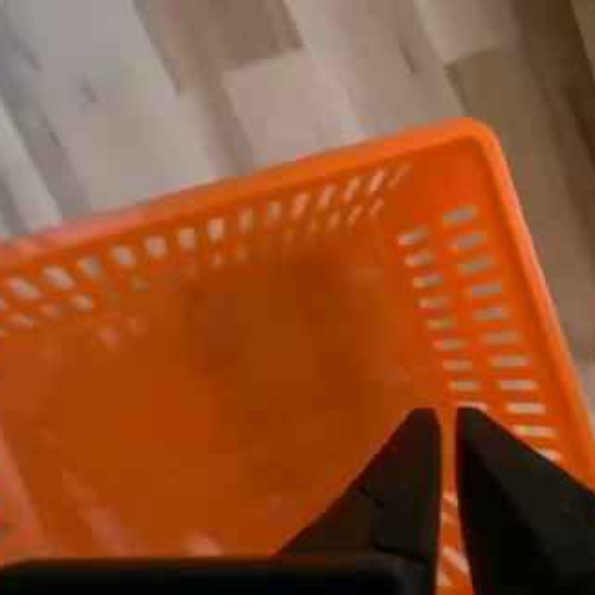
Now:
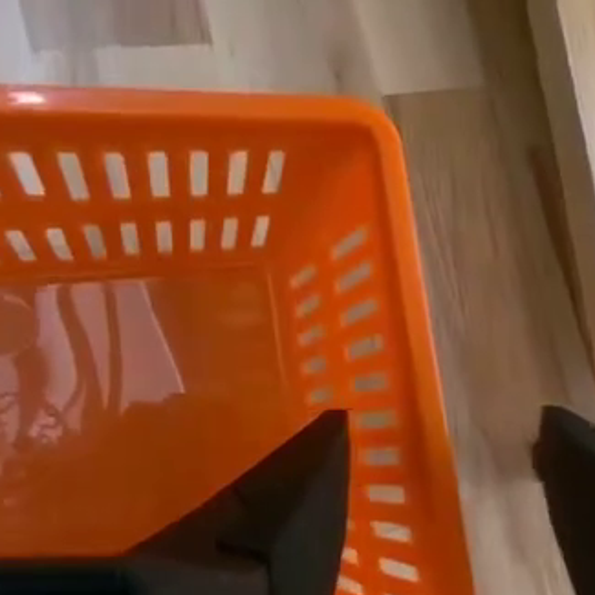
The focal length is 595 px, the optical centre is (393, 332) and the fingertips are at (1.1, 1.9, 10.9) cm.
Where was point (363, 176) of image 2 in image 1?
[470, 169]
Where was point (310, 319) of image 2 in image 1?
[423, 268]
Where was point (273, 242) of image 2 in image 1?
[381, 216]
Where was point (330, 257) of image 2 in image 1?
[441, 225]
